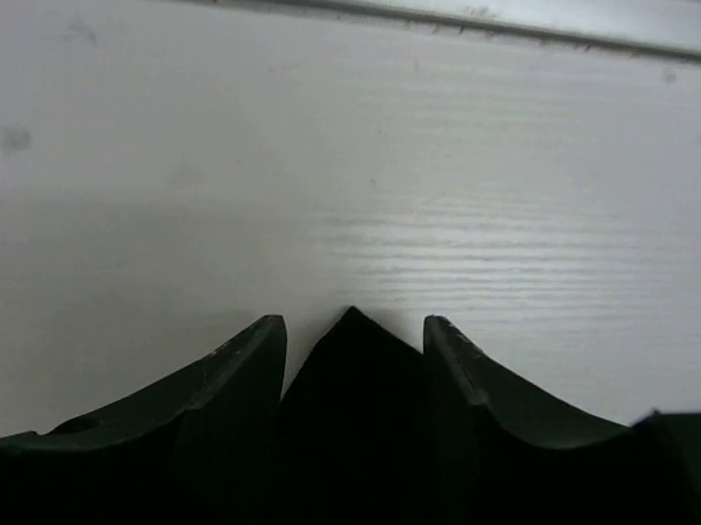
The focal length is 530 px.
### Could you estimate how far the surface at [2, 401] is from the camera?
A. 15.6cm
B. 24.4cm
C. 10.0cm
A

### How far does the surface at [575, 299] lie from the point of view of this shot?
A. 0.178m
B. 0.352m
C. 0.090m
A

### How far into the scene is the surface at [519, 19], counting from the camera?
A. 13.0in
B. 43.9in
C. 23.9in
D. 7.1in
D

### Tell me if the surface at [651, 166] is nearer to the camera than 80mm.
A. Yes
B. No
B

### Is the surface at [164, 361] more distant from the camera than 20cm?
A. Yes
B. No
B

